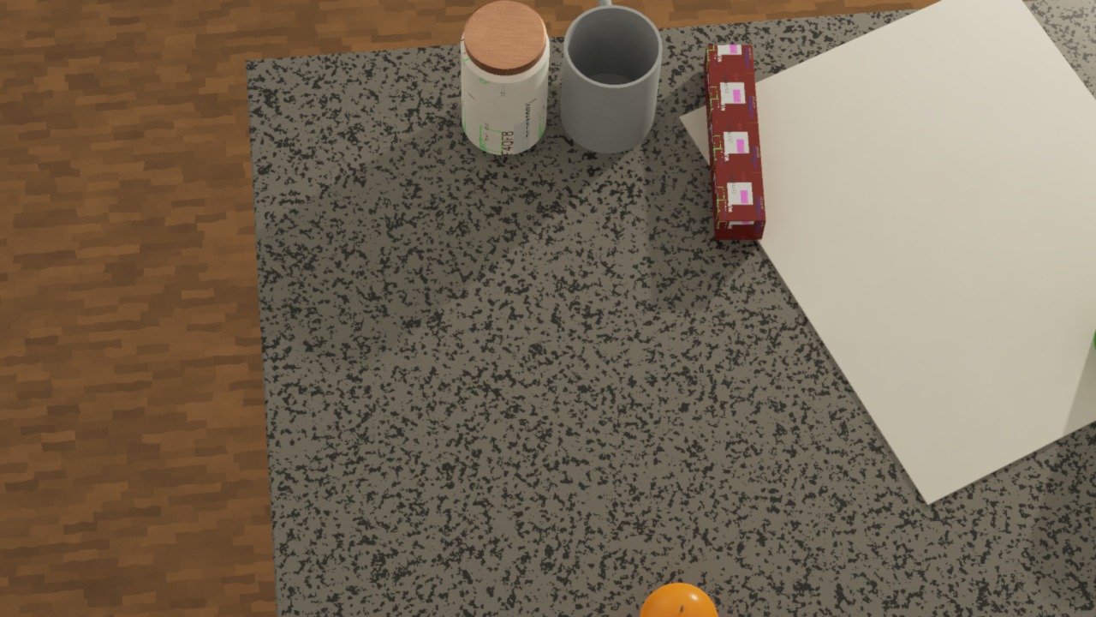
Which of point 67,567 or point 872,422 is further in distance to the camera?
point 67,567

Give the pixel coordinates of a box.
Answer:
(734, 143)

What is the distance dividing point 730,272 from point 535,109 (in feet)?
0.743

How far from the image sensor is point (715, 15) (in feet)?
10.285

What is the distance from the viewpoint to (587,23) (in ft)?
6.632

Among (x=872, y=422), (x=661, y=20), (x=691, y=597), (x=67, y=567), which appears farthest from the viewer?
(x=661, y=20)

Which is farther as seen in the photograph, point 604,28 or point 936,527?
point 604,28

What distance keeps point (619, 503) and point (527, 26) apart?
41.7 cm

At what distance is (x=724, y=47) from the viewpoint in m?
2.081

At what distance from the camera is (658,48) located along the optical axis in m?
1.995

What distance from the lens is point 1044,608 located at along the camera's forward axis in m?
1.882

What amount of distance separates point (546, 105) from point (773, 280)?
25.9 centimetres

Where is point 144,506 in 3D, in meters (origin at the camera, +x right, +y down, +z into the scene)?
(-0.496, 0.243, 2.786)

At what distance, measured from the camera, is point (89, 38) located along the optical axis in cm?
309.3

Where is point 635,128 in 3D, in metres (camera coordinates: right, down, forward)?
(0.079, -0.162, 2.047)

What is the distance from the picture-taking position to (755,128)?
204.2 centimetres

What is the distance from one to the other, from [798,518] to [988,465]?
0.172 meters

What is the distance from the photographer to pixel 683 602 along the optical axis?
1.815 m
